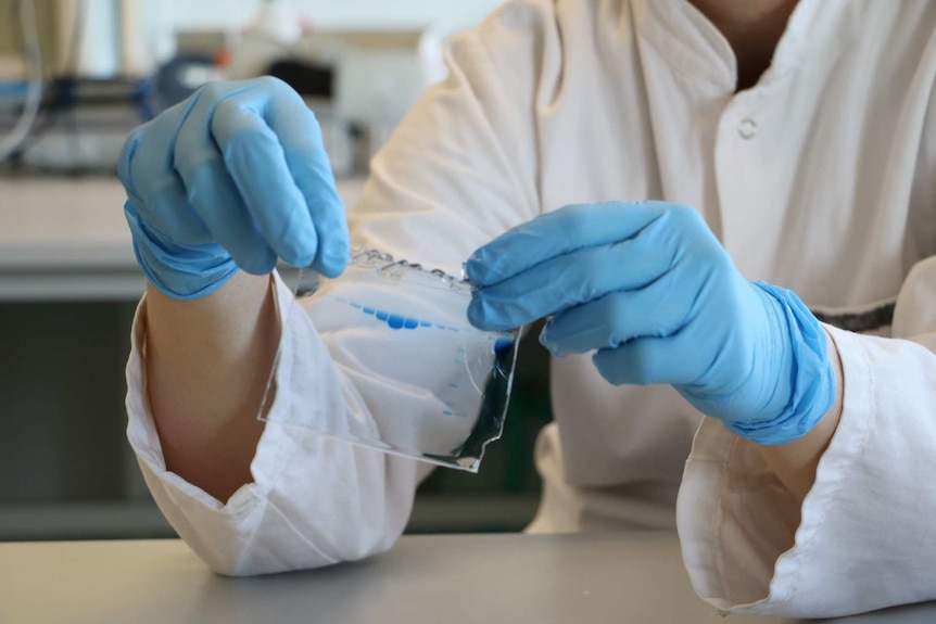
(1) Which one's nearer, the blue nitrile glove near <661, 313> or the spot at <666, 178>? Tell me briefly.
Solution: The nearer one is the blue nitrile glove near <661, 313>.
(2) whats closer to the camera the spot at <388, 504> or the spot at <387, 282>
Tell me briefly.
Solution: The closer one is the spot at <387, 282>.
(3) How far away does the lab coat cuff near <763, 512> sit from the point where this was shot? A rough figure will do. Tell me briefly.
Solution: The depth is 0.76 m.
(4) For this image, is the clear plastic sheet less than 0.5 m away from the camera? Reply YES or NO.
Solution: NO
